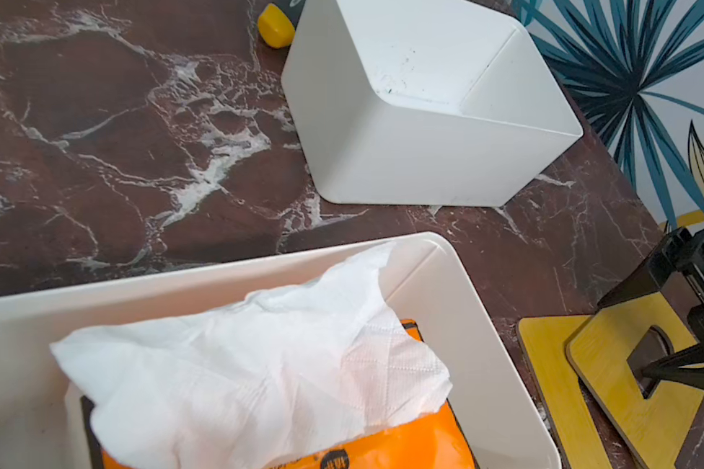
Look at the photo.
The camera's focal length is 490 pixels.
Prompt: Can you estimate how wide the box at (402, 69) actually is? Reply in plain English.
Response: Roughly 22.7 centimetres.

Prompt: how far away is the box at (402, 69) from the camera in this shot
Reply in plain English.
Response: The depth is 43.8 centimetres.

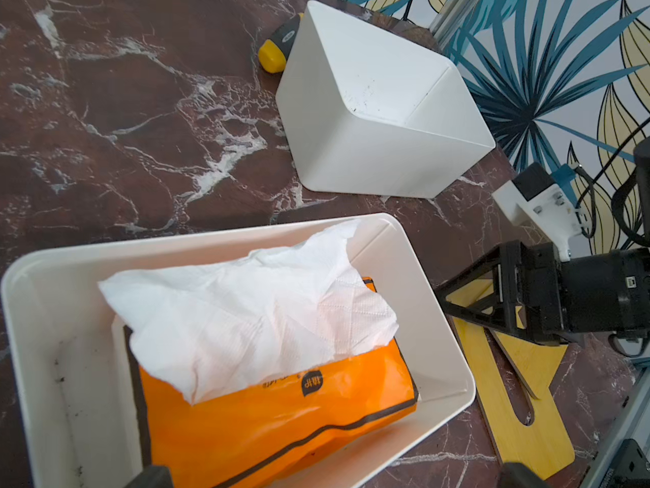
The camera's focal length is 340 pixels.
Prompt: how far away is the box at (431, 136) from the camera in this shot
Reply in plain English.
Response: The depth is 32.0 centimetres.

